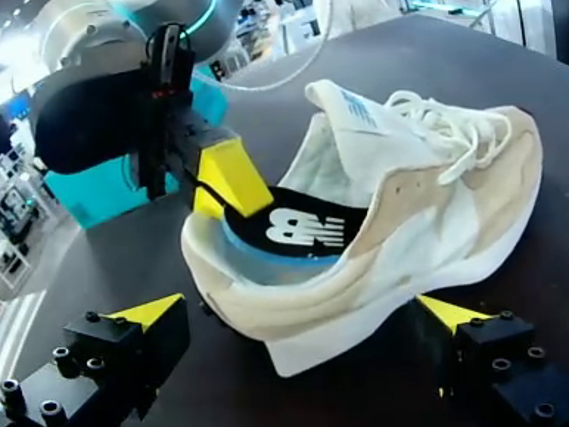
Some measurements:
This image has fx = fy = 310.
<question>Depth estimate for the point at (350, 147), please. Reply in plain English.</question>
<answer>151 mm.</answer>
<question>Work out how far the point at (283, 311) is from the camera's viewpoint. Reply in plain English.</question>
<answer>It's 149 mm away.</answer>
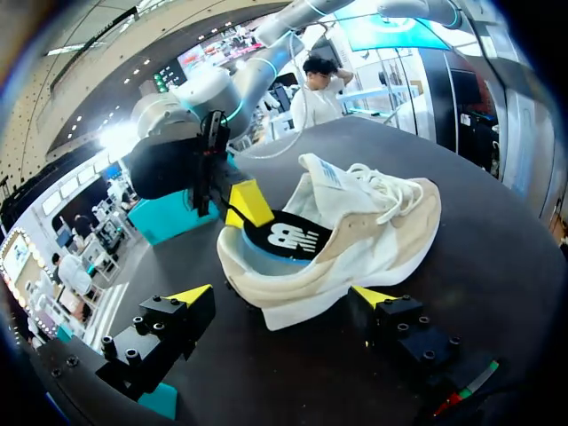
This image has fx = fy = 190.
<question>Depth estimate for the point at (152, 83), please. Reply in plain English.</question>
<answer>4113 mm.</answer>
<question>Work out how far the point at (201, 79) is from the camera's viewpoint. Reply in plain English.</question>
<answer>It's 233 mm away.</answer>
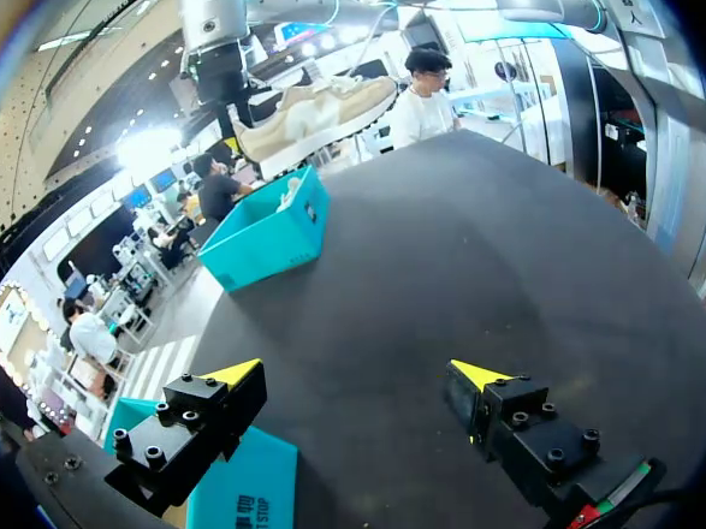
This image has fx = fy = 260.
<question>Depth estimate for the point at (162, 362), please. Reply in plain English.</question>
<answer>2017 mm.</answer>
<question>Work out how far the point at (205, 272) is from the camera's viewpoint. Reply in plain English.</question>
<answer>It's 3402 mm away.</answer>
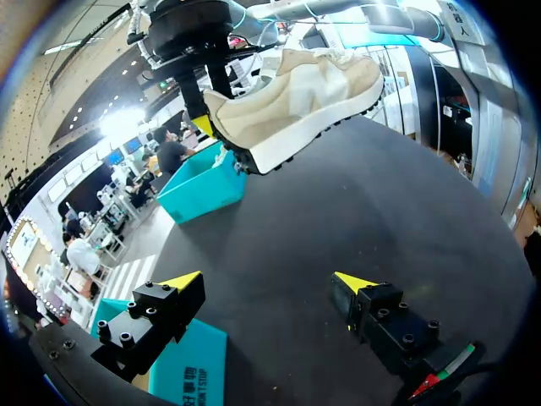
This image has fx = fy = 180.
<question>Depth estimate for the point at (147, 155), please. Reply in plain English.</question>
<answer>4174 mm.</answer>
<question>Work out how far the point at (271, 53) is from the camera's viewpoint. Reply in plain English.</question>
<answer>It's 153 mm away.</answer>
